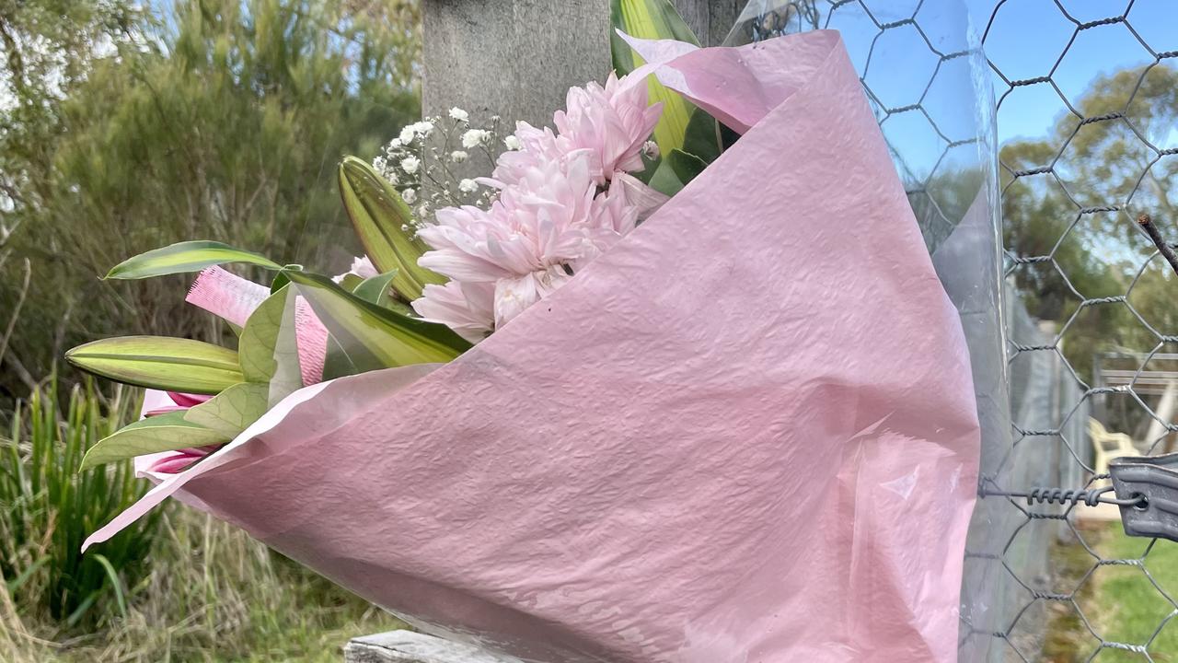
Quick one: the bouquet crinkled paper located at (664, 422) or the spot at (981, 181), which is farther out from the camera? the spot at (981, 181)
what is distance of the spot at (629, 449) to the camera
Report lengths in cm. about 54.1cm
The spot at (376, 462) is how far from the camera in cm? about 54.3cm
